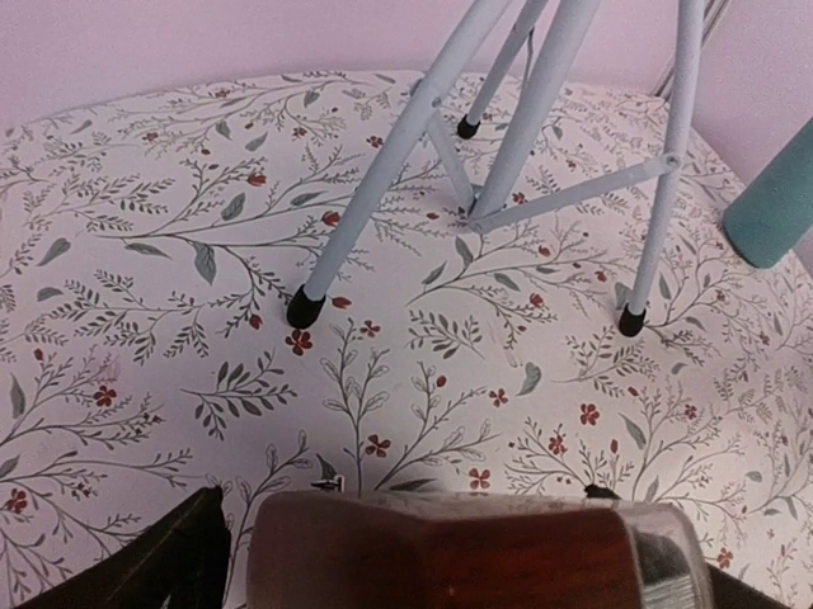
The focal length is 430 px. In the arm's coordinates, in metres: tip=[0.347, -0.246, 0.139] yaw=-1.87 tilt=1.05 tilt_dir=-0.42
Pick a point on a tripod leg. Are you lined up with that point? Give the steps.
Tripod leg: pixel (690, 19)
Spot straight below the gripper: (350, 539)
Offset right in the picture ~ 0.120 m
Offset up in the picture ~ 0.180 m
Picture right, in the arm's axes = (cos(yaw), sin(yaw)) = (cos(-1.87), sin(-1.87)) = (-0.295, -0.956)
Picture up, in the arm's axes = (-sin(yaw), cos(yaw)) = (0.956, -0.295)
Move = offset right * picture right + offset up * picture up = 0.120 * (-0.295, -0.956) + 0.180 * (0.956, -0.295) = (0.137, -0.168) m
Target = tip + move = (0.347, -0.246) + (0.137, -0.168) = (0.484, -0.414) m
Distance to move = sqrt(0.137**2 + (-0.168)**2) = 0.217 m
Lined up (within 0.02 m)? 0.217 >= 0.02, so no
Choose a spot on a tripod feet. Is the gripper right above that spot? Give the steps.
Tripod feet: pixel (302, 311)
Spot straight below the gripper: (350, 539)
Offset right in the picture ~ -0.037 m
Offset up in the picture ~ 0.126 m
Picture right, in the arm's axes = (cos(yaw), sin(yaw)) = (cos(-1.87), sin(-1.87)) = (-0.295, -0.956)
Picture up, in the arm's axes = (-sin(yaw), cos(yaw)) = (0.956, -0.295)
Move = offset right * picture right + offset up * picture up = -0.037 * (-0.295, -0.956) + 0.126 * (0.956, -0.295) = (0.131, -0.002) m
Target = tip + move = (0.347, -0.246) + (0.131, -0.002) = (0.478, -0.248) m
Distance to move = sqrt(0.131**2 + (-0.002)**2) = 0.131 m
Lined up (within 0.02 m)? 0.131 >= 0.02, so no
